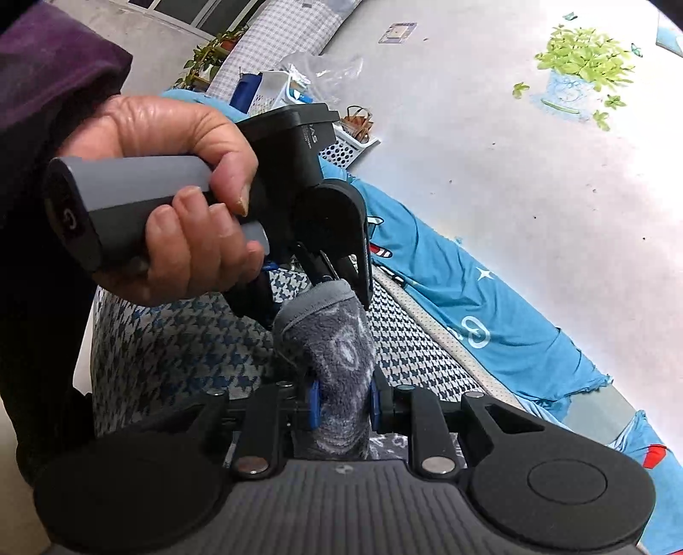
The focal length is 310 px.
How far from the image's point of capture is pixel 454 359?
0.567m

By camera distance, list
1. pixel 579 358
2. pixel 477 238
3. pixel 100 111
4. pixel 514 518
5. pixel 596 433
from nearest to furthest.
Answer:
pixel 514 518 < pixel 100 111 < pixel 596 433 < pixel 579 358 < pixel 477 238

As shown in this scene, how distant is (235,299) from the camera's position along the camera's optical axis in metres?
0.232

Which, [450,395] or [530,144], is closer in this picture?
[450,395]

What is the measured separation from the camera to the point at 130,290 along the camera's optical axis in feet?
0.345

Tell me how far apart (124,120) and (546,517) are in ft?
0.556

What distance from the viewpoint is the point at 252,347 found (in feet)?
0.947

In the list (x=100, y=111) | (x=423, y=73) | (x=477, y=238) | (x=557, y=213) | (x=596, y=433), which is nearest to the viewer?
(x=100, y=111)

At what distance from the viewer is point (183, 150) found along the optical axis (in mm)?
117

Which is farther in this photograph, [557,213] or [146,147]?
[557,213]

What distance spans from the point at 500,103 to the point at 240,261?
0.957 metres

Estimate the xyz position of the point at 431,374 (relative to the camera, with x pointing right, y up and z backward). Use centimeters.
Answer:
(13.4, -11.9, -46.1)

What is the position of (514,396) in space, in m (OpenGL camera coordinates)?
(0.310, -0.184, -0.498)

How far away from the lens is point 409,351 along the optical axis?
490 millimetres

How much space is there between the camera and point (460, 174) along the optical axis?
0.795 m

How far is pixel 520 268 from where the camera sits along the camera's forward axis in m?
0.655

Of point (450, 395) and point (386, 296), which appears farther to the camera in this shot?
point (386, 296)

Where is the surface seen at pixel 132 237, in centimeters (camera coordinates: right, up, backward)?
(-6.9, 1.9, -8.7)

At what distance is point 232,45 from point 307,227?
75.41 inches

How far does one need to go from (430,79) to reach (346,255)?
3.537 feet

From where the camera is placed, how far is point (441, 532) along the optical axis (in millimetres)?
38

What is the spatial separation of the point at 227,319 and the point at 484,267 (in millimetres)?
561

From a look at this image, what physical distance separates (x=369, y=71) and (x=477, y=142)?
2.296ft
